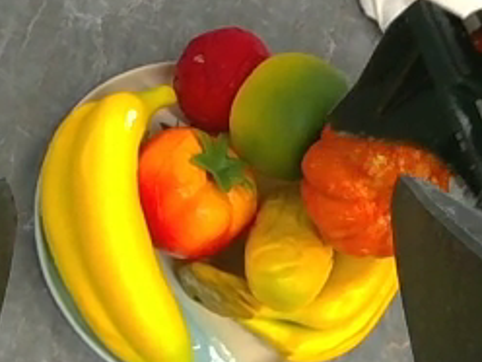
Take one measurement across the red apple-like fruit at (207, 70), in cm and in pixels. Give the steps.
Physical size ≈ 4.3 cm
Opposite edges: (180, 55), (240, 88)
Apparent size = √((240 - 180)² + (88 - 55)²) = 68 px
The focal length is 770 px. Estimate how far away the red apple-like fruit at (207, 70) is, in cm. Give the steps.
Distance = focal length · physical size / apparent size = 770 · 4.3 / 68 = 48.7 cm
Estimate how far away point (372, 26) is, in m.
0.60
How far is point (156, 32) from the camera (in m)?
0.53
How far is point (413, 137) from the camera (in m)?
0.33
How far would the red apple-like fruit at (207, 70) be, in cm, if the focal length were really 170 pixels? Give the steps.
Distance = focal length · physical size / apparent size = 170 · 4.3 / 68 = 10.8 cm
